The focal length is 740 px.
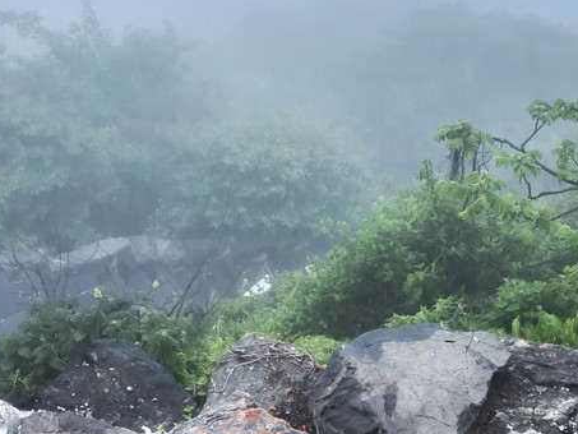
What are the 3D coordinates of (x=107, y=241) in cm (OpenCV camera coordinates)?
(-298, 39, 1188)

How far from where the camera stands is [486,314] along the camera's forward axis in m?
4.01

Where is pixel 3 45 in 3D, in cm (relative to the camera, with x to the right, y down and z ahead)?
(-642, -384, 1582)

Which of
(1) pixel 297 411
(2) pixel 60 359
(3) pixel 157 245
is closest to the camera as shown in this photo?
(1) pixel 297 411

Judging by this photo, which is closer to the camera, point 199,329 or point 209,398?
point 209,398

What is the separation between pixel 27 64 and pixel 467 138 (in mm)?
12780

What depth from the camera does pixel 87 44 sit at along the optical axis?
15990 mm

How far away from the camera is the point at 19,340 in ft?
12.0

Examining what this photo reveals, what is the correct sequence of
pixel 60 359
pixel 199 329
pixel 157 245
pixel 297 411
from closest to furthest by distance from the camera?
1. pixel 297 411
2. pixel 60 359
3. pixel 199 329
4. pixel 157 245

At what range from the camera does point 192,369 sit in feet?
12.3

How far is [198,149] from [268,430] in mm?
11878

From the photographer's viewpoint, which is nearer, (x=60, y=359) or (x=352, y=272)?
(x=60, y=359)

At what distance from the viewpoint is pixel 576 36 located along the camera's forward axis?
23309 millimetres

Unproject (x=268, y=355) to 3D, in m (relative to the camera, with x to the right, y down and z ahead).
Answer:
(-0.09, 0.51, 2.84)

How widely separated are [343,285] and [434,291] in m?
0.55

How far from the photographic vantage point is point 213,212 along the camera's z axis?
1291 cm

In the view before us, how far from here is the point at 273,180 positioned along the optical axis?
12.8m

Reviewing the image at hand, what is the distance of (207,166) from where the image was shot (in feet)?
43.2

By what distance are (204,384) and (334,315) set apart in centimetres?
145

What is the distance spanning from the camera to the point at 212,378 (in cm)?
283

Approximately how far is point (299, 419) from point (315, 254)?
34.1 feet

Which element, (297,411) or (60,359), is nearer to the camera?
(297,411)

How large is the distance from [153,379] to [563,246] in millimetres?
2858
